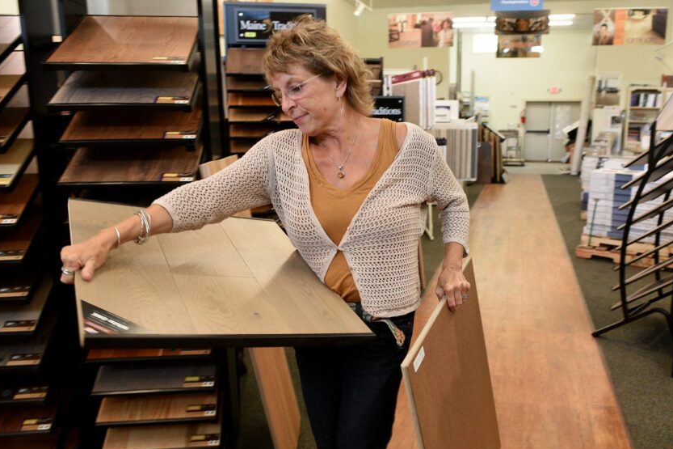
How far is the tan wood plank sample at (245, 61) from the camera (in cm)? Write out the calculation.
Endpoints: (225, 61), (263, 61)
True span ≈ 28.9 cm
Span in pixels = 263 - 225 = 38 px
Focal length ≈ 600 px
Depth = focal length * true span / span in pixels = 600 * 28.9 / 38 = 456.3 cm
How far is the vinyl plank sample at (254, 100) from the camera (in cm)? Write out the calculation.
Endpoints: (227, 99), (273, 100)
True span ≈ 36.1 cm
Span in pixels = sqrt((273 - 227)^2 + (100 - 99)^2) = 46 px
Depth = focal length * true span / span in pixels = 600 * 36.1 / 46 = 470.9 cm
